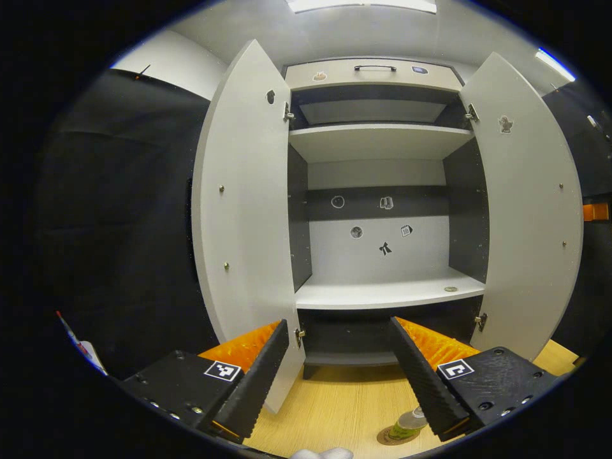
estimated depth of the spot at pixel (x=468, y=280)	40.4 cm
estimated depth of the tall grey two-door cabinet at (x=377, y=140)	46.3 cm
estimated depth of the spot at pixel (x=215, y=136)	19.0 cm
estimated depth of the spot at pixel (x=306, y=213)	64.9 cm
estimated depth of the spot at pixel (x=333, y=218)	66.5 cm
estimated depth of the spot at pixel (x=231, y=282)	22.2 cm
